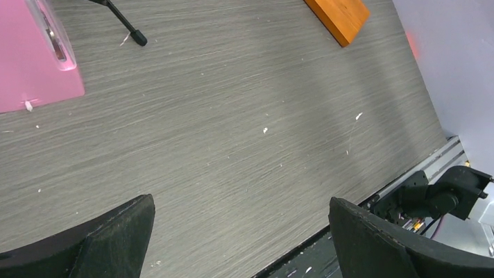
**Question:** How much do the fingers need to go left or right to get in line with the pink wedge-shaped box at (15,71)? No need to be exact.
**Answer:** 21 centimeters left

**Question:** What depth does the camera see the pink wedge-shaped box at? No need to be exact.
**Answer:** 27 centimeters

